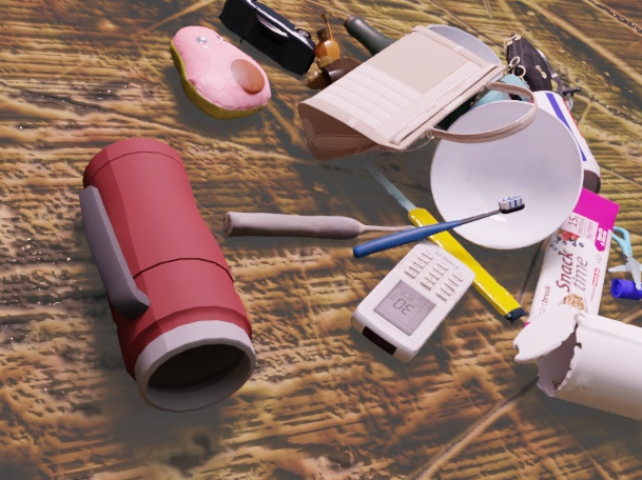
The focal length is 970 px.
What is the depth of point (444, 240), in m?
0.891
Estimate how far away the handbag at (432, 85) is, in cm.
89.9
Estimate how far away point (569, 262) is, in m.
0.919
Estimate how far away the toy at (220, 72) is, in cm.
90.3
